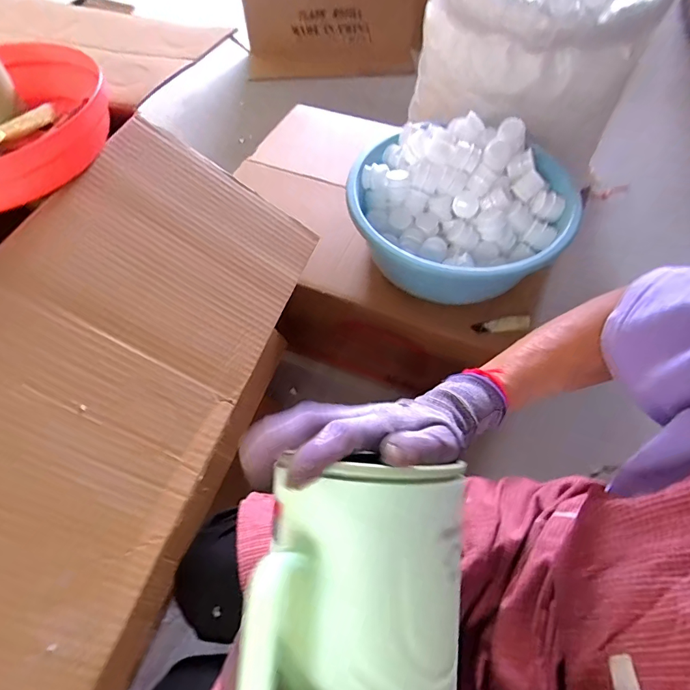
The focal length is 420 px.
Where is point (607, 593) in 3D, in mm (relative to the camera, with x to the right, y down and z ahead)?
(179, 170, 285)

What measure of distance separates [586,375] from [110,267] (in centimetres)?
42.8

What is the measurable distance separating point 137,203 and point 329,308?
1.408 ft

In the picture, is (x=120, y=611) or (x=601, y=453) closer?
(x=120, y=611)

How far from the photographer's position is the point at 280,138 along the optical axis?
986mm

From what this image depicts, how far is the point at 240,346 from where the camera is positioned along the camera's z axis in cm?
41.1

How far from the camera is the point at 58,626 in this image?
289 millimetres

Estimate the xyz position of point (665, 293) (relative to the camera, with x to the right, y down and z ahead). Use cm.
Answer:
(23.7, -3.8, 30.8)

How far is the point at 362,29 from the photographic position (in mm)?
2027

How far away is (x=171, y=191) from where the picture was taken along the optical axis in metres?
0.423

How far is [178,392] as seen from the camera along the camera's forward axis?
372mm

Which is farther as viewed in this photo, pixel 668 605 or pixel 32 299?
pixel 32 299

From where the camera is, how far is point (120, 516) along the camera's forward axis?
32.6cm

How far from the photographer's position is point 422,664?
230 mm

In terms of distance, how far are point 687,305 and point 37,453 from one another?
471 mm

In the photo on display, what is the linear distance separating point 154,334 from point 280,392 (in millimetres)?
552

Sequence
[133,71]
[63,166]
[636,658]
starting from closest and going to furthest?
[636,658], [63,166], [133,71]

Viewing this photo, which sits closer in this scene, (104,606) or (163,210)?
(104,606)

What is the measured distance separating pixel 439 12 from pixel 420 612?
4.338 ft

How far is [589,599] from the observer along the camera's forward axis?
30.2 centimetres

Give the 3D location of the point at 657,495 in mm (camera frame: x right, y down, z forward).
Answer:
(199, 96, 266)

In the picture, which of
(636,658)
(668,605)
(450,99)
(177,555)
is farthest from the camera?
(450,99)

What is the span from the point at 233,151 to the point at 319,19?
94.2 cm
